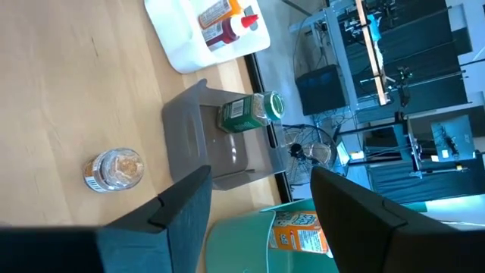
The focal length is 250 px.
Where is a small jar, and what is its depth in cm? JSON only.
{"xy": [114, 171], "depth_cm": 22.2}
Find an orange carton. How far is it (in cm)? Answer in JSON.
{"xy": [297, 235], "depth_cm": 40.7}
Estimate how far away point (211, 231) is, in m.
0.37
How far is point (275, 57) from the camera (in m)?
2.60
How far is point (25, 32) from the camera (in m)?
0.23
